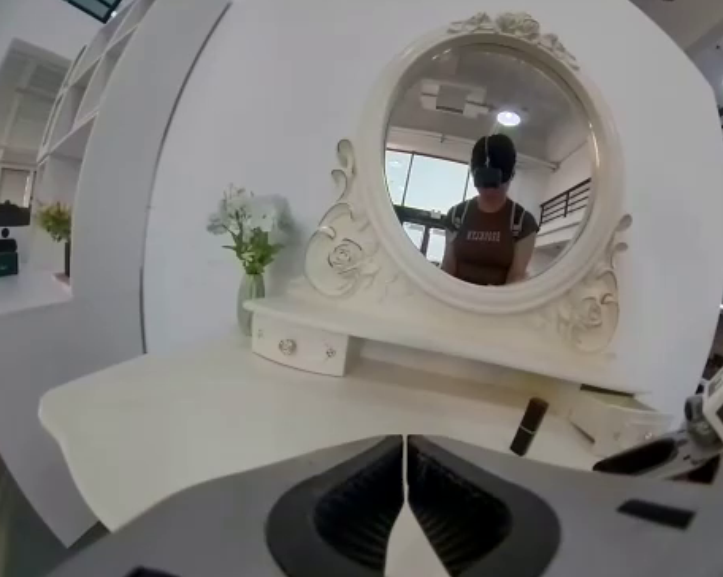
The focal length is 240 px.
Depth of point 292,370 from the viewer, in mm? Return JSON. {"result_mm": 356}
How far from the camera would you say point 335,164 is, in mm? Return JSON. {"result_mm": 442}
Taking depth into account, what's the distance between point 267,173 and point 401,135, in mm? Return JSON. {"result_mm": 294}
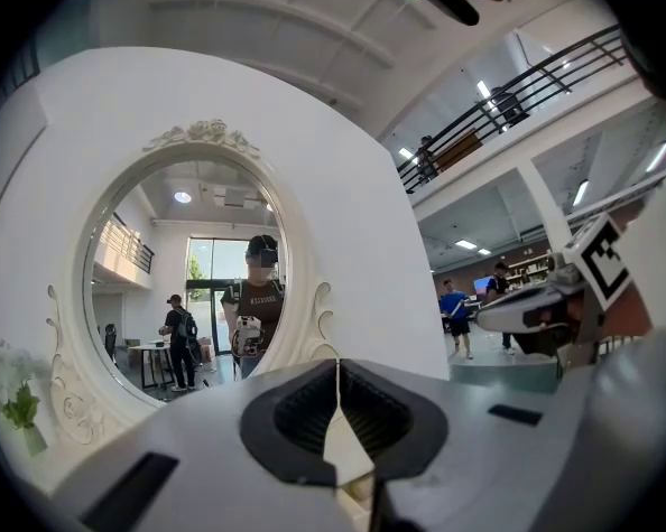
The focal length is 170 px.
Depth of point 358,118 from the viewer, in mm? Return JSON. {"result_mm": 3799}
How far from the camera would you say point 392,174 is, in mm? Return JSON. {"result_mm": 872}
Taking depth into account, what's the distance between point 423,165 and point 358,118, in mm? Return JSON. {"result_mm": 2572}
